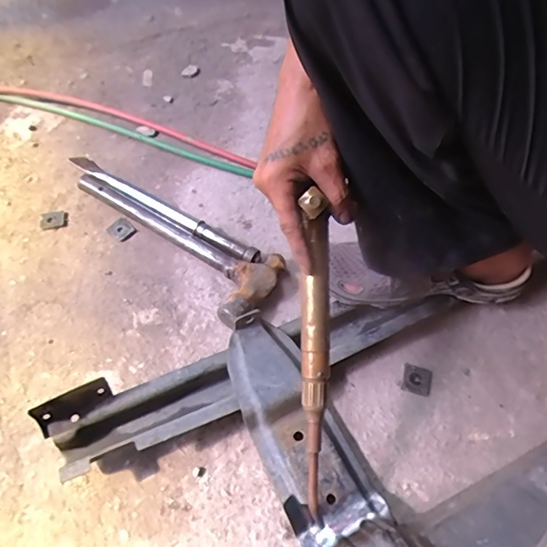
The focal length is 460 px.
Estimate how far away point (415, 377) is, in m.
0.56
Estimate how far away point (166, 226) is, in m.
0.67
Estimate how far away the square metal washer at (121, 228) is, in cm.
68.9
